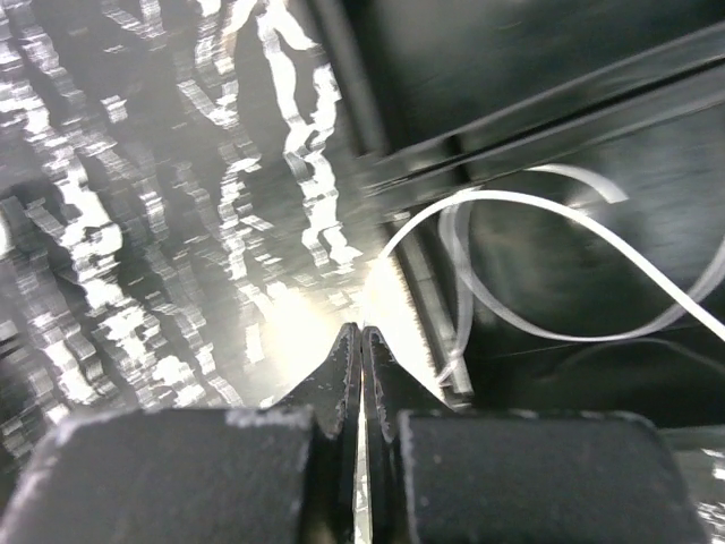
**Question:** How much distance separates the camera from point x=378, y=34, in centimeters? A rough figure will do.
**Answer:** 21 centimeters, roughly.

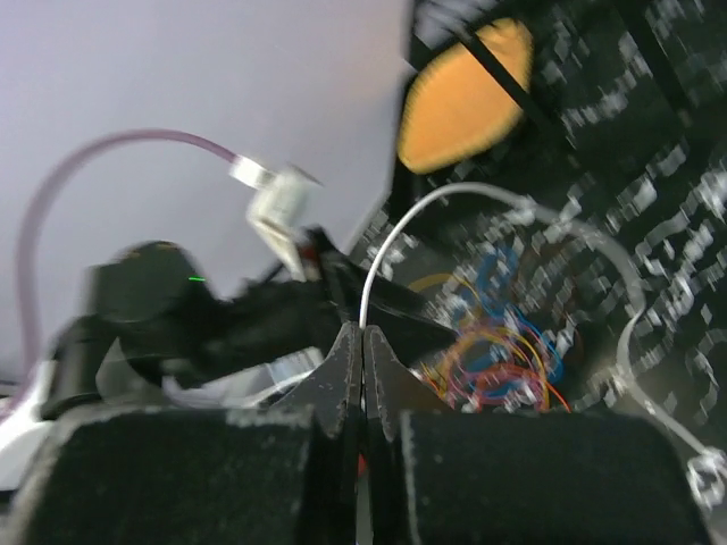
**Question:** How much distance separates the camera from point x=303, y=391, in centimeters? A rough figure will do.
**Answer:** 9 centimeters, roughly.

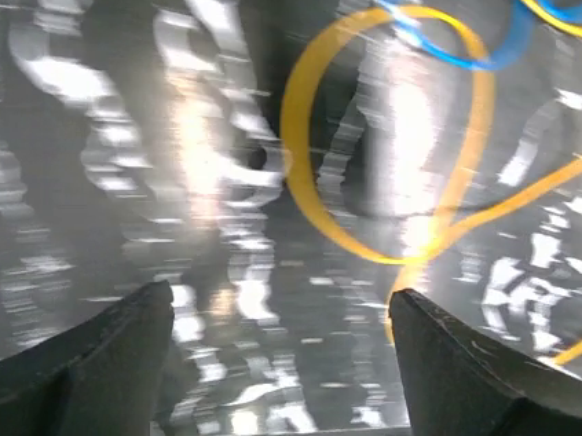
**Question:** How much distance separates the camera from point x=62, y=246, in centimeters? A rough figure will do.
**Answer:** 23 centimeters, roughly.

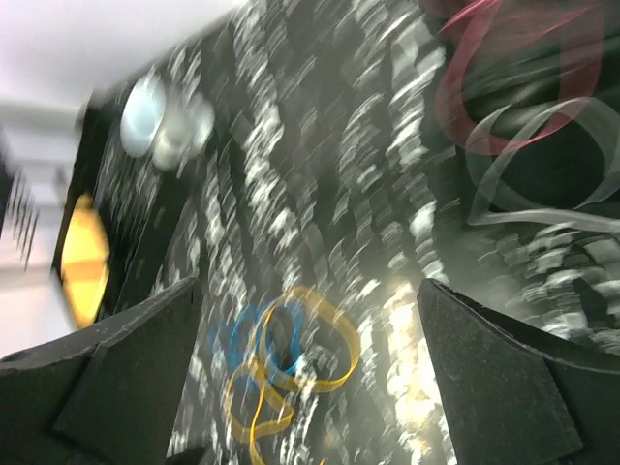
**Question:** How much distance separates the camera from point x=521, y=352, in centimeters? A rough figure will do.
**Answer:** 8 centimeters, roughly.

